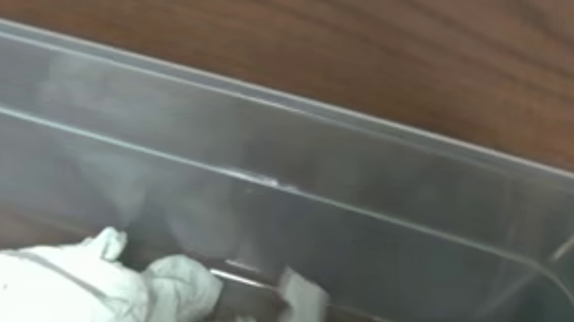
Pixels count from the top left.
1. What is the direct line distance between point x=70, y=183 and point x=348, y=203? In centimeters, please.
Around 9.4 cm.
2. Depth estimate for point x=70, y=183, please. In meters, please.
Its depth is about 0.207 m.
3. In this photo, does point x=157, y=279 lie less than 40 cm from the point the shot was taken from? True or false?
true
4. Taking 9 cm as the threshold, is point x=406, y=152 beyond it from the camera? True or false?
true
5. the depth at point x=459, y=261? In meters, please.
It's 0.179 m away.
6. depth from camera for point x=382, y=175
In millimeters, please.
The camera is 160 mm from point x=382, y=175.
